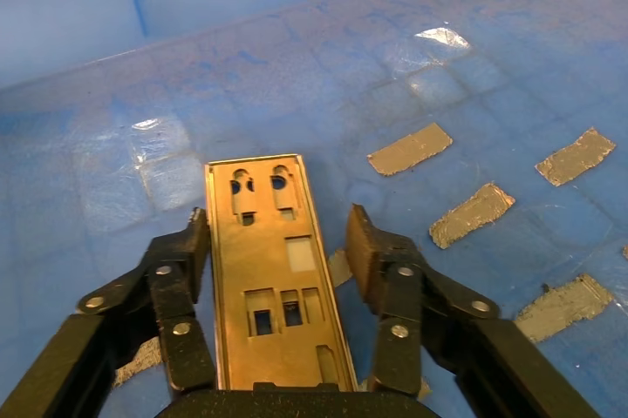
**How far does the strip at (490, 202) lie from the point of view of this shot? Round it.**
19 cm.

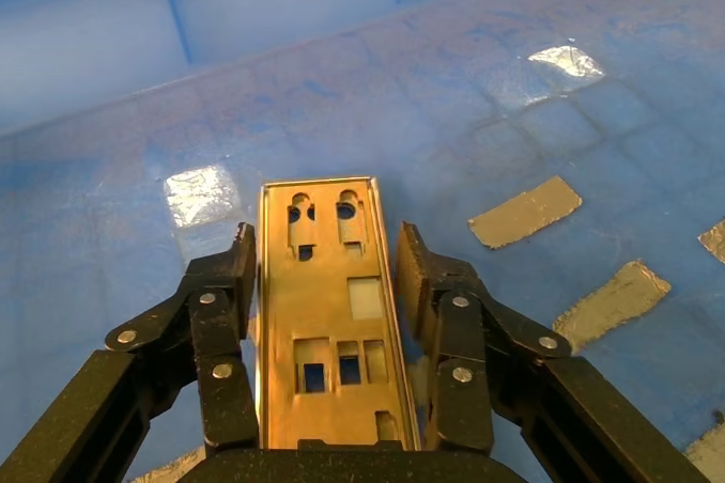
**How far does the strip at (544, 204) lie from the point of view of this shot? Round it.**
20 cm.

